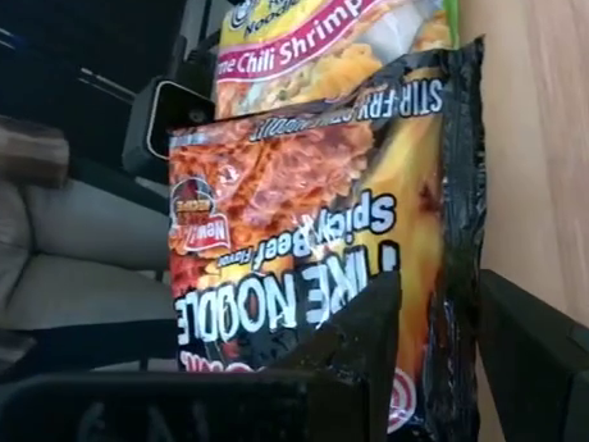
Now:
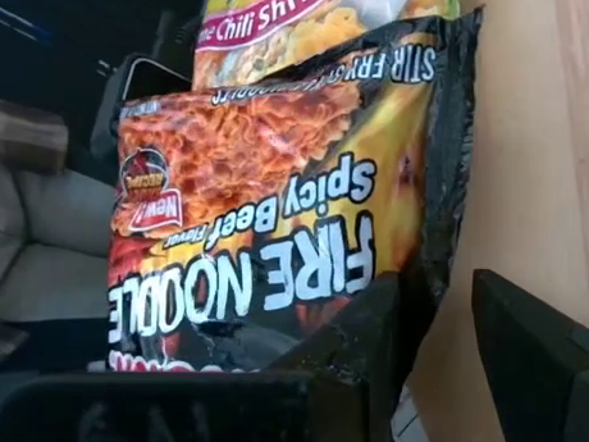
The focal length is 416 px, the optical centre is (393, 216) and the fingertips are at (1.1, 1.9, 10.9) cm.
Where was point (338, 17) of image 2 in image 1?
[355, 52]
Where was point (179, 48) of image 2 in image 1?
[193, 68]
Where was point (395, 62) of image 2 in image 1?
[402, 99]
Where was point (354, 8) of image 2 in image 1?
[368, 44]
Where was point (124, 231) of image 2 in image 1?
[181, 250]
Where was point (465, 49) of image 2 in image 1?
[469, 78]
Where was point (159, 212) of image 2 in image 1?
[209, 234]
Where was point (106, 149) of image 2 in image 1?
[136, 166]
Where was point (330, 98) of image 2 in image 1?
[348, 138]
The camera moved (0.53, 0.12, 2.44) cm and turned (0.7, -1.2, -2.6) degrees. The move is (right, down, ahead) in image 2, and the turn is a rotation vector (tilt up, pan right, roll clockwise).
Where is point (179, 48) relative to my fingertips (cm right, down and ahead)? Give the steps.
In image 1: (193, 68)
Lens distortion: small
Corrected for the turn = (193, 68) rotated by (-0.7, 1.2, 2.6) degrees = (211, 66)
Parallax in x = 211 - 179 = 32 px
Pixels from centre = 211 - 393 = -182 px
Depth = (focal length · move right - pixels from centre · move ahead) / parallax = (416 · 0.53 - (-182) · 2.44) / 32 = (220.48 - (-444.08)) / 32 = 664.56 / 32 = 20.8 cm
Right of the camera = (x - centre x) · depth / focal length = (179 - 393) · 20.8 / 416 = -10.7 cm
Down from the camera = (y - centre y) · depth / focal length = (48 - 216) · 20.8 / 416 = -8.4 cm
From the fingertips = (right, down, depth) - fingertips = (-10.7, -8.4, 20.8) - (1.1, 1.9, 10.9) = (-11.8, -10.3, 9.9) cm
Is that point where the fingertips would close? no
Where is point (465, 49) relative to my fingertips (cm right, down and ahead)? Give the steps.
In image 1: (469, 78)
Lens distortion: small
Corrected for the turn = (469, 78) rotated by (-0.7, 1.2, 2.6) degrees = (484, 87)
Parallax in y = 87 - 49 = 38 px
Pixels from centre = 87 - 216 = -129 px
Depth = (focal length · move down - pixels from centre · move ahead) / parallax = (416 · 0.12 - (-129) · 2.44) / 38 = (49.92 - (-314.76)) / 38 = 364.68 / 38 = 9.6 cm
Right of the camera = (x - centre x) · depth / focal length = (465 - 393) · 9.6 / 416 = 1.7 cm
Down from the camera = (y - centre y) · depth / focal length = (49 - 216) · 9.6 / 416 = -3.9 cm
From the fingertips = (right, down, depth) - fingertips = (1.7, -3.9, 9.6) - (1.1, 1.9, 10.9) = (0.6, -5.8, -1.3) cm
Is that point where the fingertips would close? no
